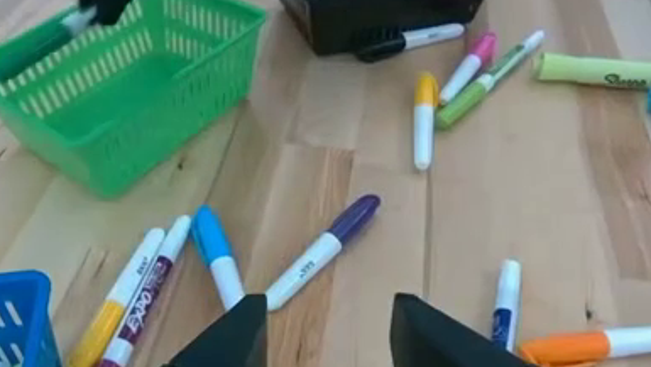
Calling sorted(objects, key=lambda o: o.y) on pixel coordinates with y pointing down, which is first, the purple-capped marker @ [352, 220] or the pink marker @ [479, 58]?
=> the pink marker
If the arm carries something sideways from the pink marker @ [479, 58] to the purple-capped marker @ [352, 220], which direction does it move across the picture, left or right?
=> left
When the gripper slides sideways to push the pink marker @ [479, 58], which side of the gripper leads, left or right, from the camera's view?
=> right
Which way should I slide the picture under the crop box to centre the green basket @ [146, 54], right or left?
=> right
